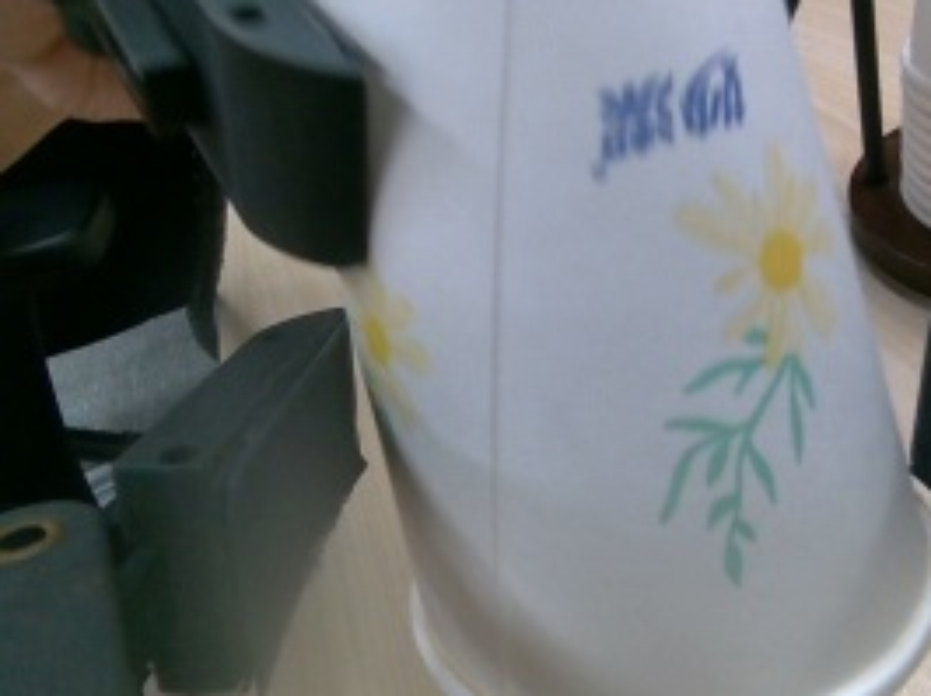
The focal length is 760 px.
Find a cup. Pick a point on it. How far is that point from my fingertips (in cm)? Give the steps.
Where the fingertips would meet: pixel (629, 347), depth ≈ 11.2 cm
Cup: pixel (670, 536), depth ≈ 7.2 cm
Forward = object depth − fingertip depth = 7.2 − 11.2 = -4.0 cm
Right of the fingertips ≈ 0.1 cm
Down from the fingertips ≈ 1.6 cm
Distance = √(forward² + right² + down²) = √((-4.0)² + 0.1² + 1.6²) = 4.3 cm
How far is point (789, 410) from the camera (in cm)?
7.3
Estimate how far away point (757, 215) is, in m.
0.069
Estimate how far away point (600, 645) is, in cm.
7.6
